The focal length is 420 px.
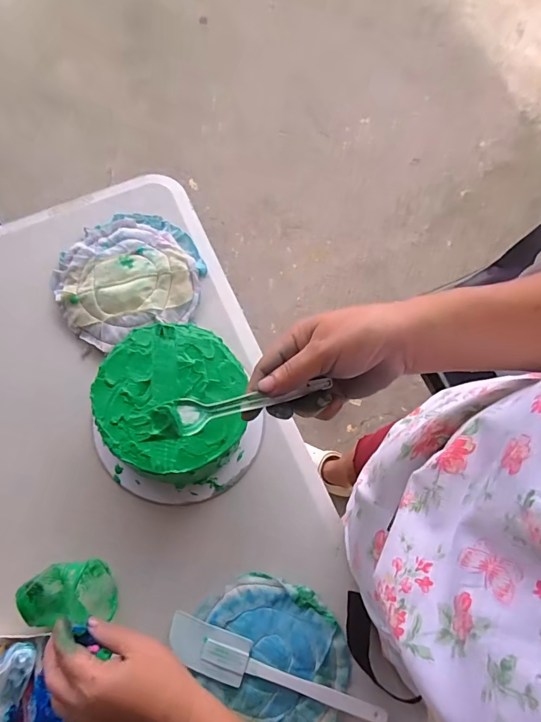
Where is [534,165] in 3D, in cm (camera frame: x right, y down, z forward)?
(83.2, -58.3, 163.8)

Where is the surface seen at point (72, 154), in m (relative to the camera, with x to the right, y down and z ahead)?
(-0.709, -0.684, 1.579)

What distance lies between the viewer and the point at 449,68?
181.5cm

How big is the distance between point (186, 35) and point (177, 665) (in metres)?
1.953

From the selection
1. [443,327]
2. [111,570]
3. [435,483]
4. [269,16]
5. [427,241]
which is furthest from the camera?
[269,16]

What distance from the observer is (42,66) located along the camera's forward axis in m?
1.581

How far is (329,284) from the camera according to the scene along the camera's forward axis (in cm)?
142.6

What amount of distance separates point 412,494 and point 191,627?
27.1 cm

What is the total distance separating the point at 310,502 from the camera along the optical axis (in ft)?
1.493

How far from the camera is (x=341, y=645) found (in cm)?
39.0

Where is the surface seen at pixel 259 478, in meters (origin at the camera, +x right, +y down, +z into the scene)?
(-0.016, 0.139, 0.459)

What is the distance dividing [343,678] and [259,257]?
121.3 cm

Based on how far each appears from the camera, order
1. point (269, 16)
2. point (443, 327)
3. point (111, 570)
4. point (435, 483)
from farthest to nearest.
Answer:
point (269, 16), point (111, 570), point (443, 327), point (435, 483)

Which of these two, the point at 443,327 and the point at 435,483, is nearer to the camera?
the point at 435,483

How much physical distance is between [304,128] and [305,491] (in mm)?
1498

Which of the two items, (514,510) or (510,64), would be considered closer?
(514,510)

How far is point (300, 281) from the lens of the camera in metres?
1.418

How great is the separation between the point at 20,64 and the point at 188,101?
565 mm

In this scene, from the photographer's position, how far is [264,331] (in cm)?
135.1

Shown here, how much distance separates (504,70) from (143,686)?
2.161m

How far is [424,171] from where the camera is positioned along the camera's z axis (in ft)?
5.316

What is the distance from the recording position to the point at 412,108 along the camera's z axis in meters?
1.728

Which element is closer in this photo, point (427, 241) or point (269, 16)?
point (427, 241)
